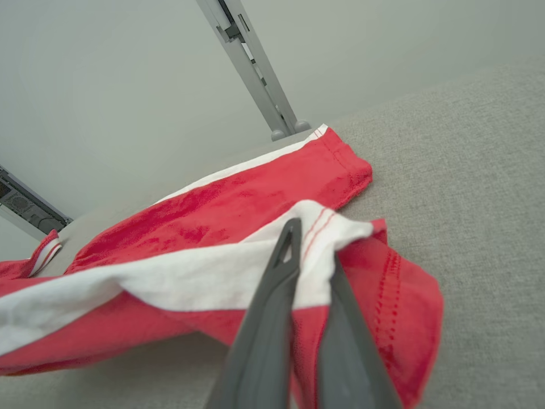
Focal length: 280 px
Q: What's the depth to point (321, 56)? (in millimetres) Digits only.
A: 583
Q: Can you tell how far point (19, 192) is from the camera? (in millimetres) Digits only.
A: 1059
Q: Which is farther from the spot the photo was taken from, point (185, 37) or point (544, 318)?
A: point (185, 37)
Q: Would point (482, 272) be farther from the viewpoint than point (344, 108)? Write 1 for yes and 0 for no.
A: 0
Q: What is the depth value of point (474, 177)? (in millimetres) Digits only.
A: 176
Q: If you stretched a string from point (474, 177) straight to point (344, 108), how long would it be? (in millimetres) Digits only.
A: 515
